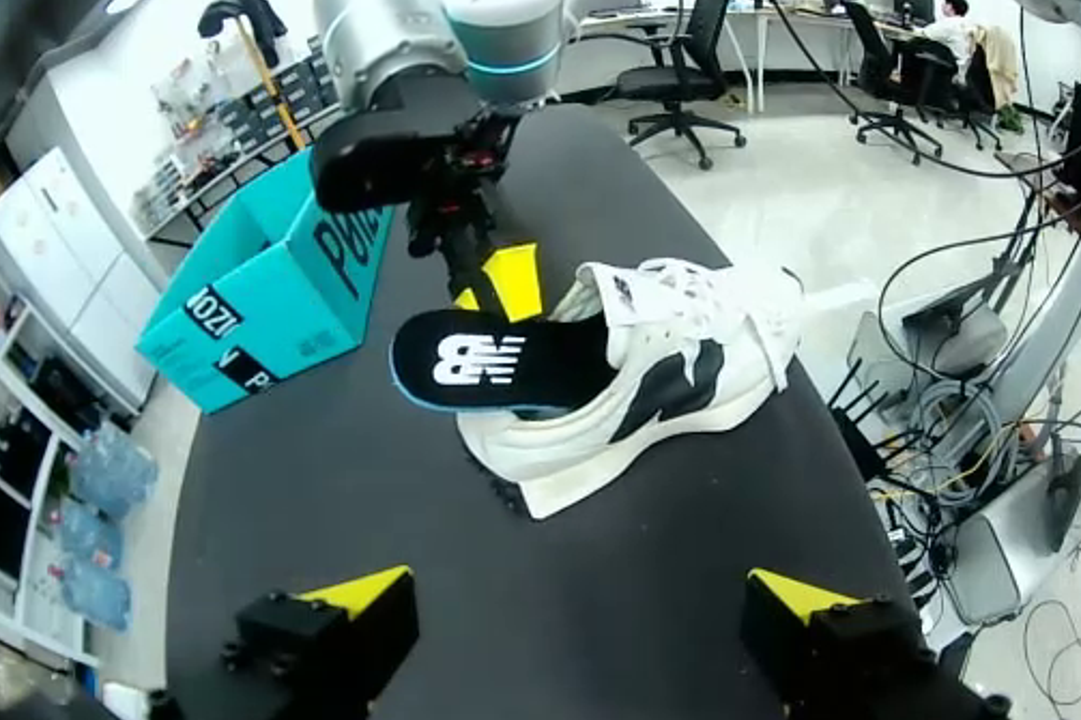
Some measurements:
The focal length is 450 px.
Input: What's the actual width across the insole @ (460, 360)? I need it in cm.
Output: 5.1
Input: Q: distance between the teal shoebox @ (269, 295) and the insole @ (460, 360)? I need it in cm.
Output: 30.0
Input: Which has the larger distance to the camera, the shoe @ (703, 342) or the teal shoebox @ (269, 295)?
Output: teal shoebox
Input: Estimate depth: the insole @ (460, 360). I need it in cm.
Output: 23.0
